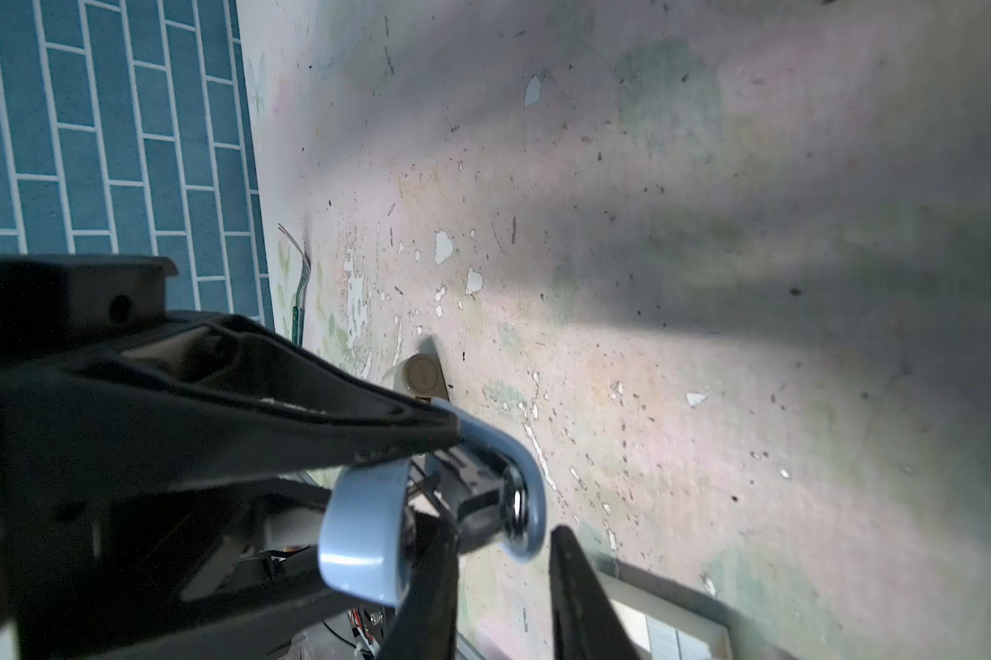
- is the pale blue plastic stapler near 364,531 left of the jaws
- yes
